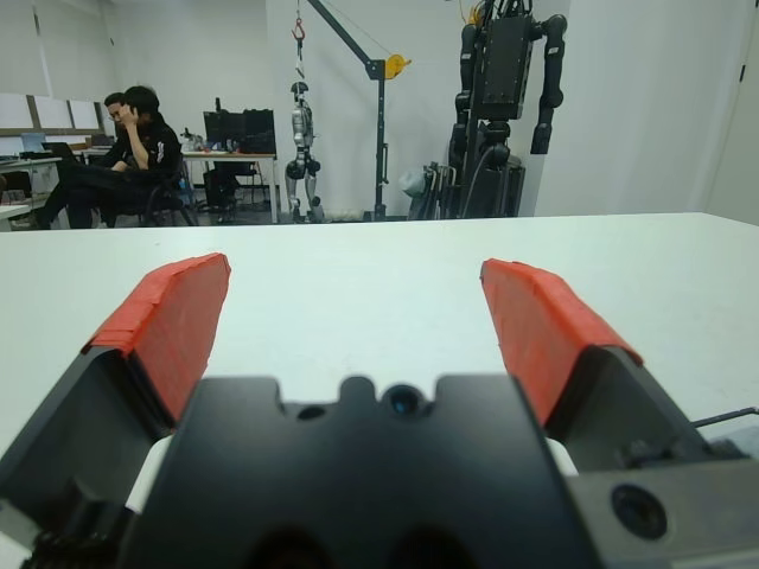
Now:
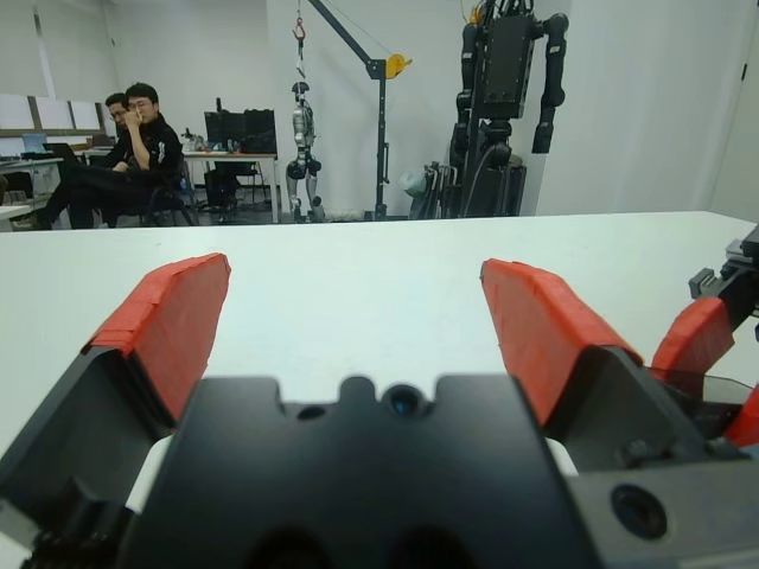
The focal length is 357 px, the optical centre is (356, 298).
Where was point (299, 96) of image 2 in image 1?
[298, 96]
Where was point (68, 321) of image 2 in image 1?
[67, 321]
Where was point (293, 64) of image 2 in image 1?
[292, 64]
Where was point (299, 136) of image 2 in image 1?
[298, 137]
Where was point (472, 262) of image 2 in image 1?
[472, 262]
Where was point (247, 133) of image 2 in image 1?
[246, 133]
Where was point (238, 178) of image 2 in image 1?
[238, 178]
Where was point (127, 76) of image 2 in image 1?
[126, 75]
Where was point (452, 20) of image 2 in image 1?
[450, 21]
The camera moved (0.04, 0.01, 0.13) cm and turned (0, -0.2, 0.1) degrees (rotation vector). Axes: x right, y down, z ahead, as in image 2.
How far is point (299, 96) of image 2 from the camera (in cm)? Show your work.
Same point in image 1: (298, 96)
Lens distortion: small
Corrected for the turn = (298, 96) rotated by (0, 0.2, -0.1) degrees = (299, 96)
Parallax in x = 299 - 299 = 0 px, too small to triangulate
Depth by eye: about 364.4 cm
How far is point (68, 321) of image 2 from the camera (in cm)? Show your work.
Same point in image 1: (67, 321)
Lens distortion: small
Corrected for the turn = (67, 321) rotated by (0, 0.2, -0.1) degrees = (69, 321)
Parallax in x = 69 - 68 = 1 px, too small to triangulate
Depth by eye: about 30.7 cm
